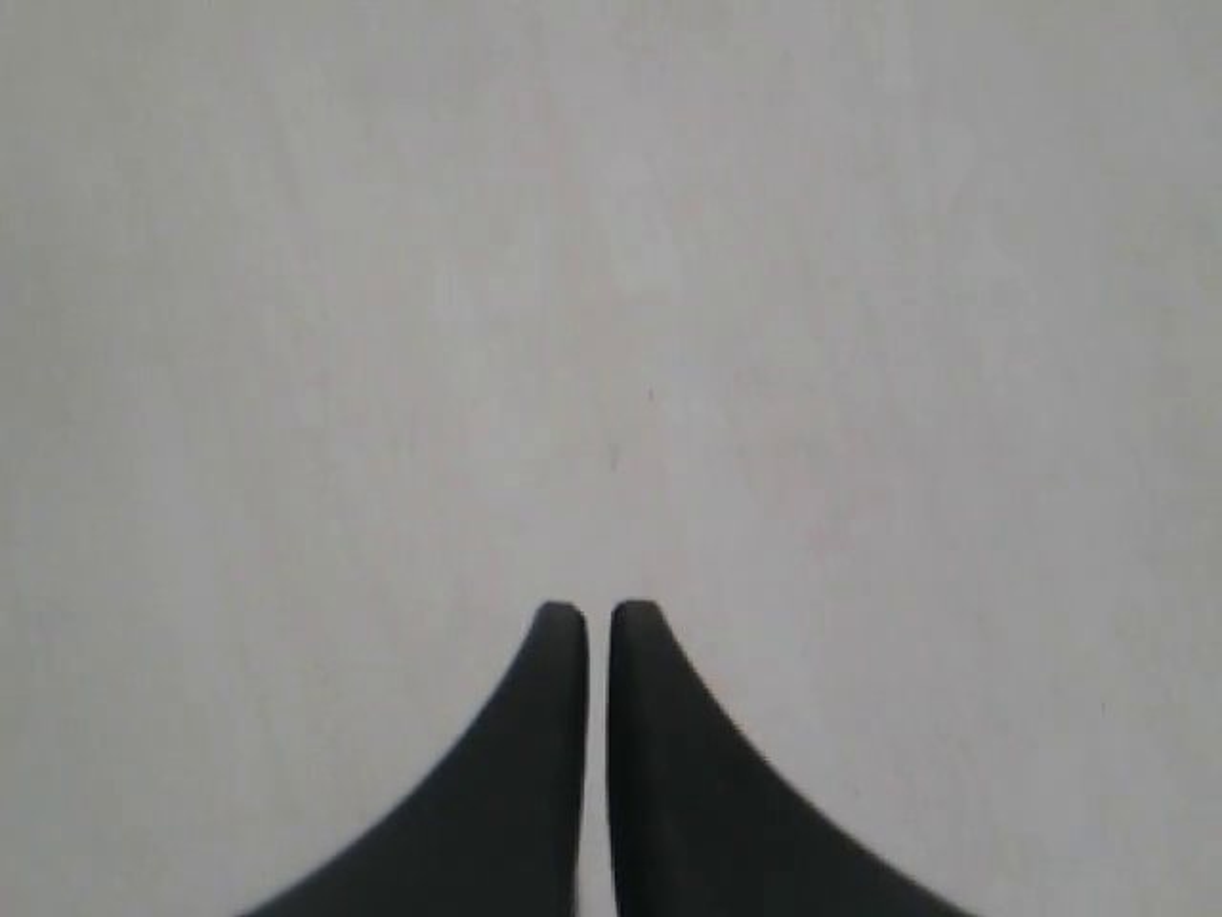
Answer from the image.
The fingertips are 18.2 centimeters off the tabletop.
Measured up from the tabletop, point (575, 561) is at 0.0 centimeters.
